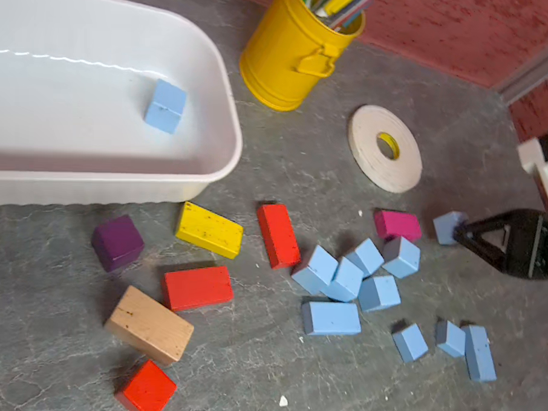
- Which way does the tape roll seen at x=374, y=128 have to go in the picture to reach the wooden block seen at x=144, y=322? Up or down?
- down
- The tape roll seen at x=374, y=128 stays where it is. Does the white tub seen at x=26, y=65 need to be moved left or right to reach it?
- right
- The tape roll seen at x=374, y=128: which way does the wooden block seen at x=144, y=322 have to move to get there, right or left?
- right
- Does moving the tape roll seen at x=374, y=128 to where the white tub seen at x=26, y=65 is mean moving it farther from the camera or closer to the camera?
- closer
